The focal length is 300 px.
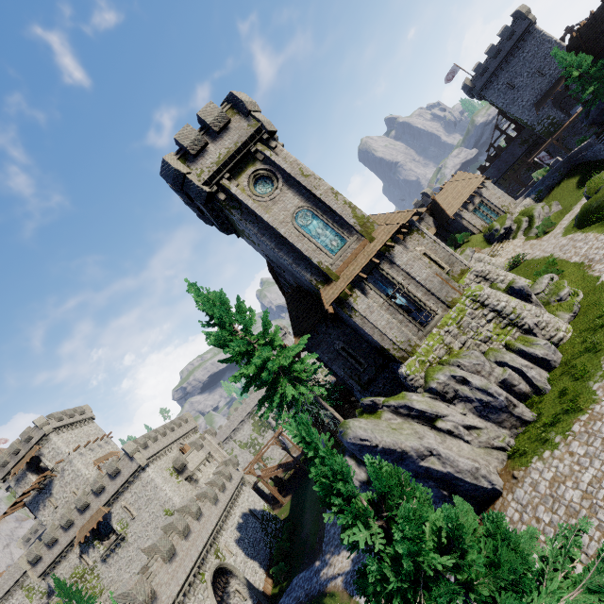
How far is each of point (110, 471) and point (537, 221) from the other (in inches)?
2382

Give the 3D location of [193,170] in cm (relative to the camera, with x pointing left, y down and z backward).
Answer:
(708, -863, -1980)

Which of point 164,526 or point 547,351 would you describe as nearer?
point 547,351

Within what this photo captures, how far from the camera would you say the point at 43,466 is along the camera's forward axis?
2098 inches

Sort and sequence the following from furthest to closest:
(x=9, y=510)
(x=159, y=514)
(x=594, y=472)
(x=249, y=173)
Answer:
1. (x=9, y=510)
2. (x=159, y=514)
3. (x=249, y=173)
4. (x=594, y=472)

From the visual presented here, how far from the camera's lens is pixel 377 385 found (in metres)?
20.3

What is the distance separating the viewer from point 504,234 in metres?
32.1

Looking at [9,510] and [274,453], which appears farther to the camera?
[274,453]

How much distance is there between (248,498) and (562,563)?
41.3 m

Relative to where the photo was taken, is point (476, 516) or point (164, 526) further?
point (164, 526)

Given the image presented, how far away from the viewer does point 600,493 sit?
1004cm

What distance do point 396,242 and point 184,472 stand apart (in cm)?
4768

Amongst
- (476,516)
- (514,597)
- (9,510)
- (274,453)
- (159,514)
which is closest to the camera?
(514,597)

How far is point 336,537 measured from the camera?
27344mm

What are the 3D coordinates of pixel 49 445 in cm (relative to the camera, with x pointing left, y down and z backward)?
(4125, 2352, -4934)

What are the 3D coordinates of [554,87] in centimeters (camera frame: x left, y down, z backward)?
(-3976, -3381, -4756)

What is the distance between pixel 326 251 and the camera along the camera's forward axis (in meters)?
19.2

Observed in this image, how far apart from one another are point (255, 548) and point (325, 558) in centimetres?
1147

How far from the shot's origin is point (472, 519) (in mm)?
7891

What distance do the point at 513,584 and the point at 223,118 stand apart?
24.4 metres

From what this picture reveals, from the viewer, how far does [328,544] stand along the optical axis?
90.7 ft

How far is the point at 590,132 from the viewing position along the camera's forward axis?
47.2m

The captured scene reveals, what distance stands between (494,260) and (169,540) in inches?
1477
